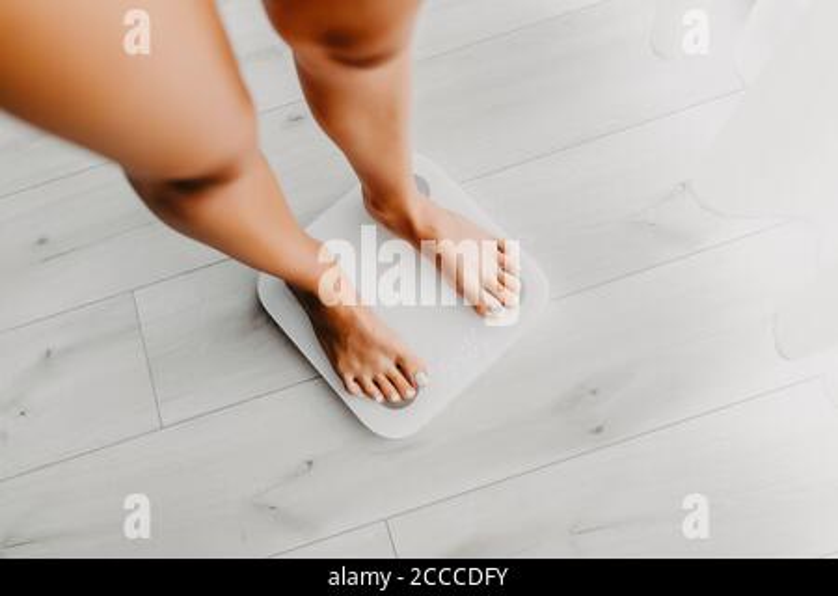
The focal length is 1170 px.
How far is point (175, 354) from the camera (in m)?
1.410
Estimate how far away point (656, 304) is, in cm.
140.2
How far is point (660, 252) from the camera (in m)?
1.418
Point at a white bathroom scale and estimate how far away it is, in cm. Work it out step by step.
Location: (408, 313)
Opposite edges: (308, 228), (486, 369)
Apparent size = √((486 − 308)² + (369 − 228)²) = 227 px
Physical size ≈ 27.0 cm
Distance = focal length × physical size / apparent size = 1170 × 27.0 / 227 = 139.2 cm
